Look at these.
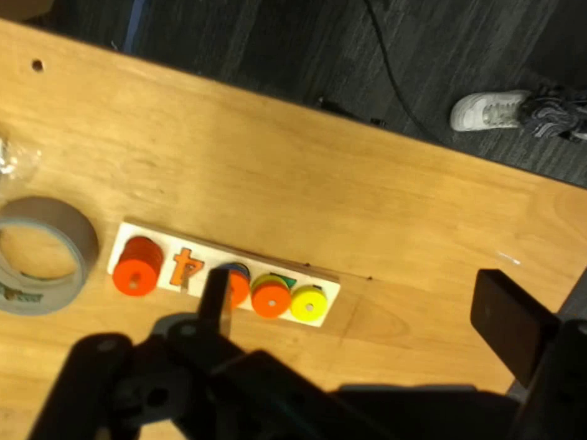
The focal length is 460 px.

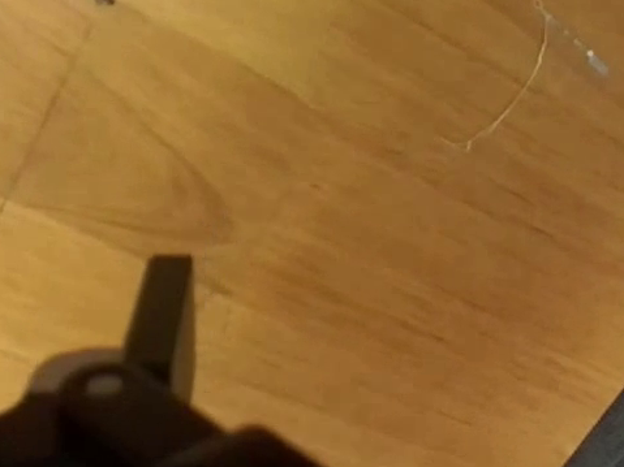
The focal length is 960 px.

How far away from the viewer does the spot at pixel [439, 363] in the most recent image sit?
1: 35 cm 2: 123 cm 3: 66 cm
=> 1
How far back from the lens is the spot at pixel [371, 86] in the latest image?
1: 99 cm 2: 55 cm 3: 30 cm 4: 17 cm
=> 3
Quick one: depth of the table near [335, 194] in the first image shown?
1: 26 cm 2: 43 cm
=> 2
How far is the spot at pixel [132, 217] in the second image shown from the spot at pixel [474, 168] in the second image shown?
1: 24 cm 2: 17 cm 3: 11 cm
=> 3
